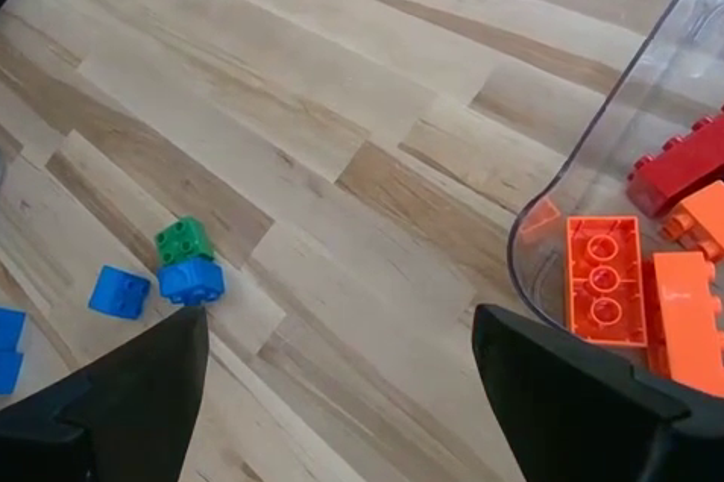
To center on the small green block near 184,241, the arm must translate left.
Relative to the camera, the small green block near 184,241 sits at a depth of 34.6 centimetres.
For the fingers to line up with the small blue block near 119,294, the hand should shift 13.9 centimetres to the left.
The separation between the fingertips and the orange block near 712,223 measures 22.0 centimetres.
Relative to the camera, the small blue block near 119,294 sits at a depth of 34.7 centimetres.
